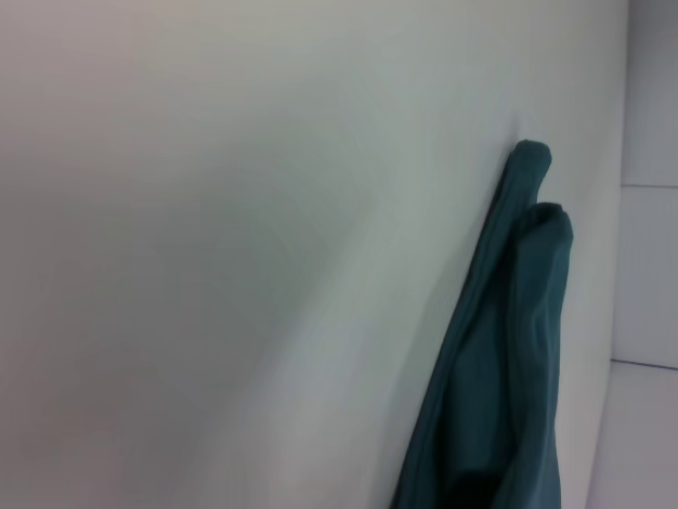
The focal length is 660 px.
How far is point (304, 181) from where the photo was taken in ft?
0.473

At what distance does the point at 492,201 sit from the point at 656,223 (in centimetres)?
83.3

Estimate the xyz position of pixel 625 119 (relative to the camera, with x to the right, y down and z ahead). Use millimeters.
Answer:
(407, -192, 954)

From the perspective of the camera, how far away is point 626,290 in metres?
1.116

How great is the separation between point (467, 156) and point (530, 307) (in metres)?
0.065

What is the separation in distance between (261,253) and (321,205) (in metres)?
0.027

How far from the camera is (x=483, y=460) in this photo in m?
0.238

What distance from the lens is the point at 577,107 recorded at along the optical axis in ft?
1.740

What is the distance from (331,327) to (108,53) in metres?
0.091

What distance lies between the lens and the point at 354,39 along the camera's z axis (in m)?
0.160

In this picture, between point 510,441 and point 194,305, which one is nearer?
point 194,305

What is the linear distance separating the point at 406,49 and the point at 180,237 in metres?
0.111

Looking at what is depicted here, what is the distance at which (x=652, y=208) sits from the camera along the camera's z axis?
39.96 inches

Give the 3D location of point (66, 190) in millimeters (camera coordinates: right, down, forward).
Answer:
(-36, -9, 87)

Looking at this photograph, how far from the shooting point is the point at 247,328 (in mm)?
129

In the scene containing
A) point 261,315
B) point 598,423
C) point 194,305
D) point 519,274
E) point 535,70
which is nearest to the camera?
point 194,305

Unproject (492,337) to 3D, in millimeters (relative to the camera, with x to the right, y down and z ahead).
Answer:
(61, 33, 262)

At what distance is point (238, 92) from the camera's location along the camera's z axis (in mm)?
119

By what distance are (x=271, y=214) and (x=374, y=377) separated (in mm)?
78

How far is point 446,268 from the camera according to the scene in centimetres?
25.0

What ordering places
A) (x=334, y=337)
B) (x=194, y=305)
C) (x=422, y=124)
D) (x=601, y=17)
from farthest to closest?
(x=601, y=17), (x=422, y=124), (x=334, y=337), (x=194, y=305)

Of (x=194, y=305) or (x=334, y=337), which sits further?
(x=334, y=337)
